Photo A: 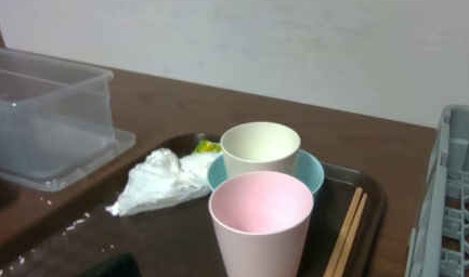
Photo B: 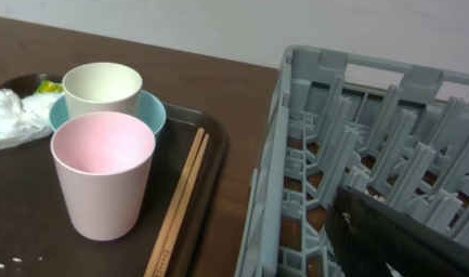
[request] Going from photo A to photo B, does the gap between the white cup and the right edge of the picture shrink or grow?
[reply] Grow.
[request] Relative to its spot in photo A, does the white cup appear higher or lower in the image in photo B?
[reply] Higher.
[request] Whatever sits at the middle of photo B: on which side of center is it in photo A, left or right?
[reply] Right.
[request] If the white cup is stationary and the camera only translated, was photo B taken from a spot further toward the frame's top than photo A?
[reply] No.
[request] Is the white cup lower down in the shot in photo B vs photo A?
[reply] No.
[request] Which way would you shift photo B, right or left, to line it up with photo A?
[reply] Right.
